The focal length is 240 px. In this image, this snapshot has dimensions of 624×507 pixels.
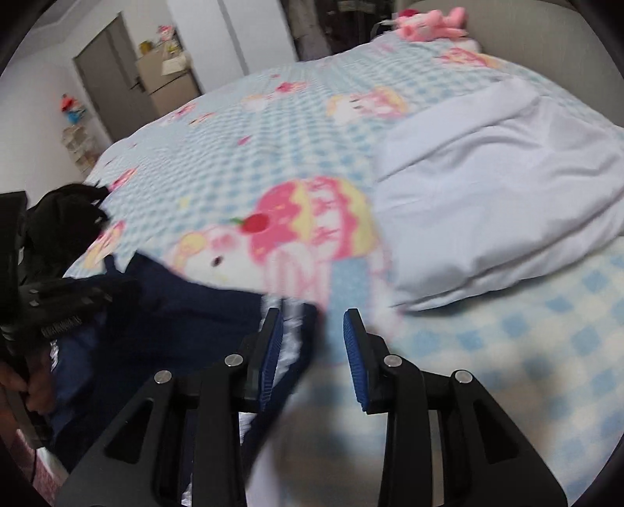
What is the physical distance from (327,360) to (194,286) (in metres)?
0.118

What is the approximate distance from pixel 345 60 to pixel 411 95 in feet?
1.536

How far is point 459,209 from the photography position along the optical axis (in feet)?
0.377

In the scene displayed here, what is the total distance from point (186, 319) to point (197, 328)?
0.016m

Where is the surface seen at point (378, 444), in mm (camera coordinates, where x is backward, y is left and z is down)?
(-84, -32, 90)

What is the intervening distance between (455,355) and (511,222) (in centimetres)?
7.5

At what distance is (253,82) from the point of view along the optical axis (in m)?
0.758

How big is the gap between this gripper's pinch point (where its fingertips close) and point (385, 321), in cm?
4.4

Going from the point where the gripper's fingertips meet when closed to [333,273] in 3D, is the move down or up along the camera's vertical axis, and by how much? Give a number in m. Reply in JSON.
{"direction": "up", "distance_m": 0.024}

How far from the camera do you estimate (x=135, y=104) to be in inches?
67.97

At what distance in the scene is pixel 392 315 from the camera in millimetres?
136

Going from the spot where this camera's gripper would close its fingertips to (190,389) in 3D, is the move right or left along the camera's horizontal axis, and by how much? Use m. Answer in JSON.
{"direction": "left", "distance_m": 0.042}

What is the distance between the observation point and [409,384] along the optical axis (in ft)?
0.202

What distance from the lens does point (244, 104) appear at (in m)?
0.572

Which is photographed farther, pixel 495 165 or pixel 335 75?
pixel 335 75

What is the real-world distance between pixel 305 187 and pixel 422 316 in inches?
6.92

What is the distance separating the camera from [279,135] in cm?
35.7

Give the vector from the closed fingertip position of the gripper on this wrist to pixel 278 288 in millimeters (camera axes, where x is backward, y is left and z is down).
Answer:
(-42, 24, -12)

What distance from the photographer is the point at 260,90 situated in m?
0.641

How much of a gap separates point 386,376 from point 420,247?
75mm

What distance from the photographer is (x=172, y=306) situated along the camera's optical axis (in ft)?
0.540

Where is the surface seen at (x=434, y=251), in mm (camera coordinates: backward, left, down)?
(-113, -64, -2)

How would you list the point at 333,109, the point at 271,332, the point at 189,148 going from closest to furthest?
the point at 271,332 → the point at 333,109 → the point at 189,148

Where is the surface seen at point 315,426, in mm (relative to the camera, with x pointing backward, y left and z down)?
(-100, -3, 87)

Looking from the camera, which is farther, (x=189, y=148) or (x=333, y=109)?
(x=189, y=148)

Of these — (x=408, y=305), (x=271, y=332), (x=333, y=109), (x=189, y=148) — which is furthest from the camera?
(x=189, y=148)

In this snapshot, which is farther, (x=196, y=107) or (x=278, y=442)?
(x=196, y=107)
